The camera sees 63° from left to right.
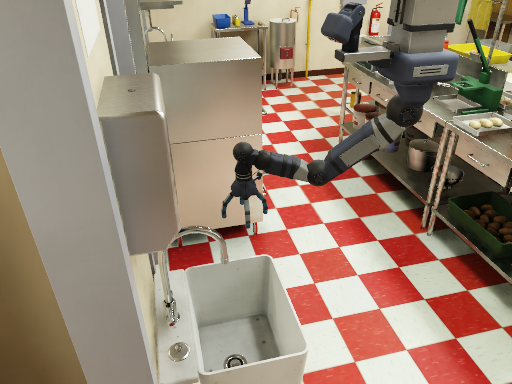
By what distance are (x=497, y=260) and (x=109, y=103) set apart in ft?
8.198

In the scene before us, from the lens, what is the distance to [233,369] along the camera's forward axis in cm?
122.3

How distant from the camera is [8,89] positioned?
614mm

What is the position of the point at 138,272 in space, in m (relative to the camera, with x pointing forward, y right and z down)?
(1.142, -0.322, 0.220)

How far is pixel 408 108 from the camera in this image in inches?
48.34

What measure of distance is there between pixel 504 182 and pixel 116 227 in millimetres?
2256

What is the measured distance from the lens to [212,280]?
165.2 centimetres

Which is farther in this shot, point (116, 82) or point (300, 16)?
point (300, 16)

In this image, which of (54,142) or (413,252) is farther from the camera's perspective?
(413,252)

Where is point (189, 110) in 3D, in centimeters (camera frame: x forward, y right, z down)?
(252.7, -40.3, -49.4)

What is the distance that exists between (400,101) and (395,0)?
27.7cm

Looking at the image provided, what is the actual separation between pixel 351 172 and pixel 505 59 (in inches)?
68.38

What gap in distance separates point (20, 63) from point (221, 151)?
2.122 metres

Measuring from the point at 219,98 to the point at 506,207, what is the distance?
6.808 ft

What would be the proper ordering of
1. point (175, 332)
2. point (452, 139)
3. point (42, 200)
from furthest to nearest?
point (452, 139) > point (175, 332) > point (42, 200)

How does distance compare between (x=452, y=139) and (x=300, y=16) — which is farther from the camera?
(x=300, y=16)

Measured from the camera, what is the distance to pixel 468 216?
2706mm

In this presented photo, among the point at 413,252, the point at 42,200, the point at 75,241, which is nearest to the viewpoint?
the point at 42,200

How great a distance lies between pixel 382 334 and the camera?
2.370 m

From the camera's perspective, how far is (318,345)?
2.314m

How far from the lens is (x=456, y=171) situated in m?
3.272

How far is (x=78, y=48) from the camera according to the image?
2.085 feet

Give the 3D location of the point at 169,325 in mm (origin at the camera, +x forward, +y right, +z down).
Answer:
(1302, -270, 417)
